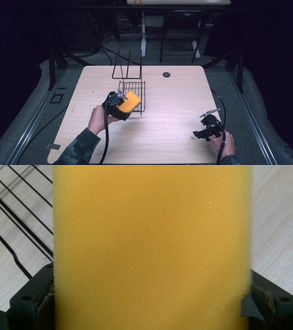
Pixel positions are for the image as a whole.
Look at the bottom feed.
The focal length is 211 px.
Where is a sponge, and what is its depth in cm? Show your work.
Location: (152, 258)
Edges: (54, 261), (249, 261)
Apparent size = 249 - 54 = 195 px
Actual size: about 6.9 cm
Distance from the camera = focal length * actual size / apparent size = 211 * 6.9 / 195 = 7.5 cm
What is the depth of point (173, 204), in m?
0.071
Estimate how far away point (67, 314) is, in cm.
7.3
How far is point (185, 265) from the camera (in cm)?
7.2
